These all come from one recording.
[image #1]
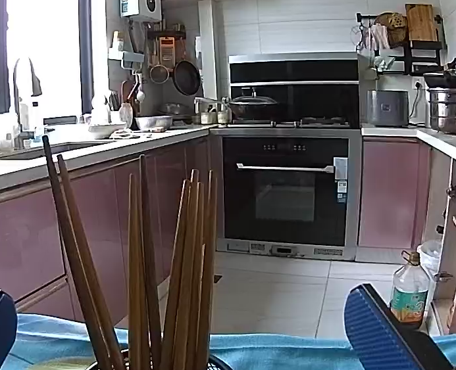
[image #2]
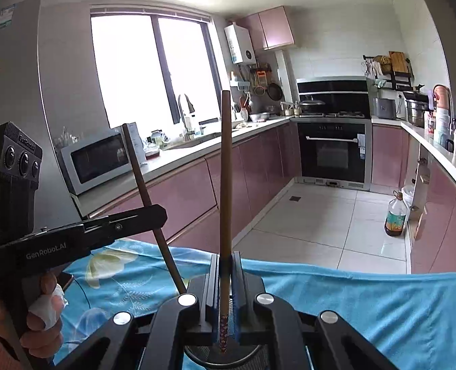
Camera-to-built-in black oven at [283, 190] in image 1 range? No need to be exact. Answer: ~8 feet
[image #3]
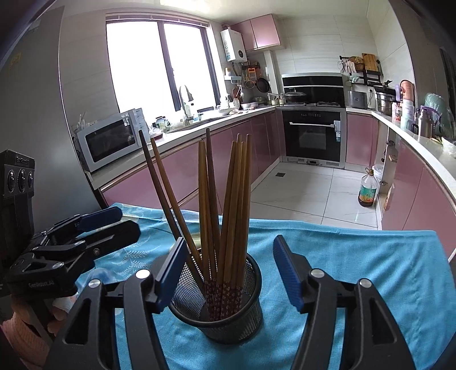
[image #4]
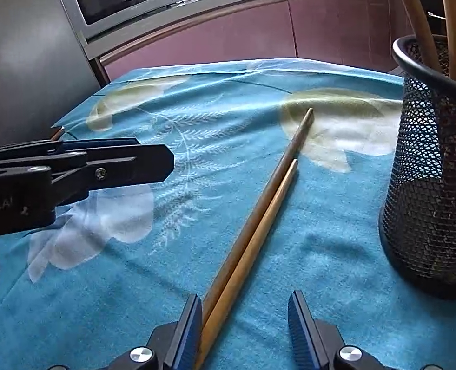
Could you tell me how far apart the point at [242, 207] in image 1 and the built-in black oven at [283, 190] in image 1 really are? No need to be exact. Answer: ~1 foot
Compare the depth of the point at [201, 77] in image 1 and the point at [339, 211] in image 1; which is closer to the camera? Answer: The point at [339, 211] in image 1
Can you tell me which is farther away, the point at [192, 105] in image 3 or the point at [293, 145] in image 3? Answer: The point at [293, 145] in image 3
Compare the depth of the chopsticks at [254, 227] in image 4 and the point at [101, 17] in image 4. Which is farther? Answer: The point at [101, 17] in image 4
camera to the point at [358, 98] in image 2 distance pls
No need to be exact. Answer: ~6 feet
